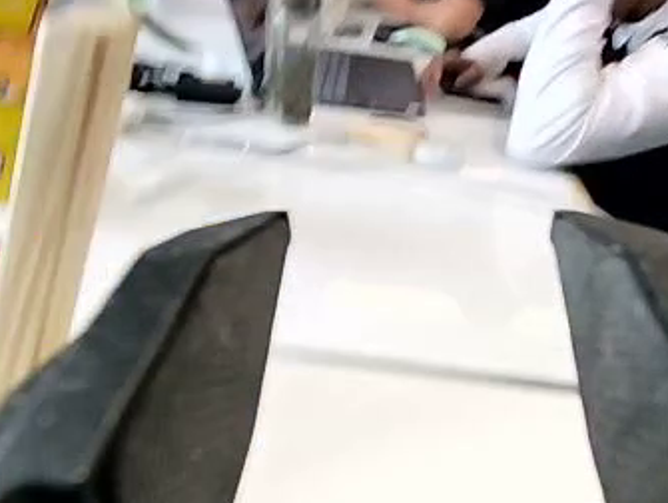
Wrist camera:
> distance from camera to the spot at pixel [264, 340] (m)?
Approximately 0.094 metres.
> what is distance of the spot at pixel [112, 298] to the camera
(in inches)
Its depth is about 2.7 inches.
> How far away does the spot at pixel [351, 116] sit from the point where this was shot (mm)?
About 815 millimetres.
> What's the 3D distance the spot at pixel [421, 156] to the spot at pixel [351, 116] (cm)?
They're about 15.7 centimetres apart.
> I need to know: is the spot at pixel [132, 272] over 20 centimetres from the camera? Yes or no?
no
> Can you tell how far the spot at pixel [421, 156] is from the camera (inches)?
27.6 inches, roughly.
